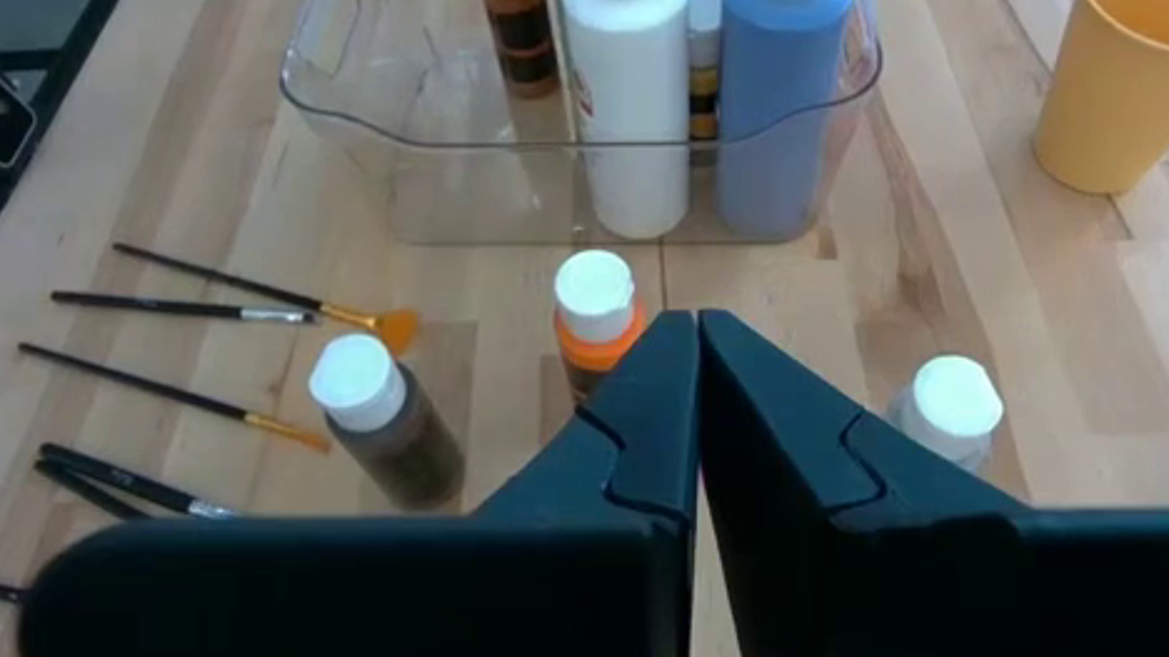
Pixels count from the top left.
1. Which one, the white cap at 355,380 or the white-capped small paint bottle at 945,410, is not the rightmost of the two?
the white cap
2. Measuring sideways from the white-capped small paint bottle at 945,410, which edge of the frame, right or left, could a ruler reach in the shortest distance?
right
